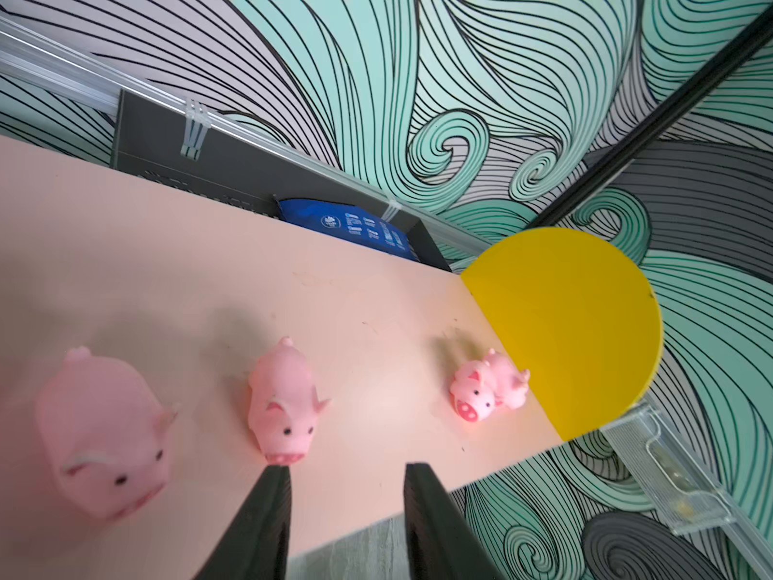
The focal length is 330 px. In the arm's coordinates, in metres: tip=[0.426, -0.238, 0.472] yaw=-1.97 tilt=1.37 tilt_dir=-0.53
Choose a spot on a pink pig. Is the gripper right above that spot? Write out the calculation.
Pink pig: at (103, 419)
Spot straight below the gripper: (268, 535)
Error right in the image ≈ -0.067 m
Error up in the image ≈ 0.011 m
Image right, in the arm's axes = (cos(yaw), sin(yaw)) = (cos(-1.97), sin(-1.97)) = (-0.389, -0.921)
Image up, in the arm's axes = (-sin(yaw), cos(yaw)) = (0.921, -0.389)
Move = error right × image right + error up × image up = -0.067 × (-0.389, -0.921) + 0.011 × (0.921, -0.389) = (0.036, 0.057) m
Goal = tip + move = (0.426, -0.238) + (0.036, 0.057) = (0.462, -0.181) m
Distance to move = √(0.036² + 0.057²) = 0.067 m
Lined up (within 0.02 m)? 0.067 ≥ 0.02, so no
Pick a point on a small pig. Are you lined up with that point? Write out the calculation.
Small pig: at (287, 407)
Spot straight below the gripper: (268, 535)
Error right in the image ≈ -0.012 m (as if seen from straight overhead; perspective puts the point's pixel right of the landing spot)
Error up in the image ≈ 0.033 m
Image right, in the arm's axes = (cos(yaw), sin(yaw)) = (cos(-1.97), sin(-1.97)) = (-0.389, -0.921)
Image up, in the arm's axes = (-sin(yaw), cos(yaw)) = (0.921, -0.389)
Move = error right × image right + error up × image up = -0.012 × (-0.389, -0.921) + 0.033 × (0.921, -0.389) = (0.035, -0.002) m
Goal = tip + move = (0.426, -0.238) + (0.035, -0.002) = (0.461, -0.240) m
Distance to move = √(0.035² + (-0.002)²) = 0.035 m
Lined up (within 0.02 m)? 0.035 ≥ 0.02, so no
